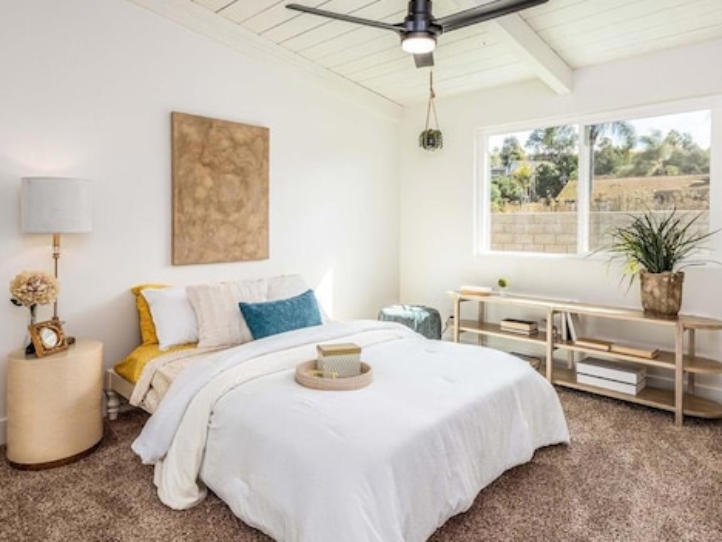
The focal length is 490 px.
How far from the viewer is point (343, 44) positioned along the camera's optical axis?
12.1ft

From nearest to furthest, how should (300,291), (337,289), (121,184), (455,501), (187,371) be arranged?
1. (455,501)
2. (187,371)
3. (121,184)
4. (300,291)
5. (337,289)

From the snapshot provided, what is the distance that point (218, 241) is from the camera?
3.59 m

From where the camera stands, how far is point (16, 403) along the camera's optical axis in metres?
2.41

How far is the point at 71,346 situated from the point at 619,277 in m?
3.74

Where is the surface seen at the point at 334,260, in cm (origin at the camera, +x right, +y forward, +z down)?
(-25, 449, -10)

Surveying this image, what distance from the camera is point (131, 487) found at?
2.30 m

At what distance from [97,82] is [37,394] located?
1845mm

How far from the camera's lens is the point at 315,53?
3.87 meters

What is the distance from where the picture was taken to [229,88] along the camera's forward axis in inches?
142

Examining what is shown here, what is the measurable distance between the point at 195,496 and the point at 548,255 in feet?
10.6

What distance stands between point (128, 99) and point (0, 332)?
1578 millimetres

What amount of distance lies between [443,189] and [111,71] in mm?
2958

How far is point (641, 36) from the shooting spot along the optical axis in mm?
3289

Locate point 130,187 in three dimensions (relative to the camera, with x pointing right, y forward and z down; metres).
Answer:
(-1.49, 3.14, -0.54)

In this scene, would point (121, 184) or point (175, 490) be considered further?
point (121, 184)

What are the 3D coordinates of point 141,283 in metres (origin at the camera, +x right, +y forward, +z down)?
(-1.46, 3.22, 0.08)

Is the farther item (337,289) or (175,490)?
(337,289)

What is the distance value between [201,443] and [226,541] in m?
0.41

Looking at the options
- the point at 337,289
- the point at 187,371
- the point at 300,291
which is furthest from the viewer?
the point at 337,289

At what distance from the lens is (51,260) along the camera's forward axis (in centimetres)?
281

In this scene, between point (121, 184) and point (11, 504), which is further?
point (121, 184)

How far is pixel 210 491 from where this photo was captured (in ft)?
7.33
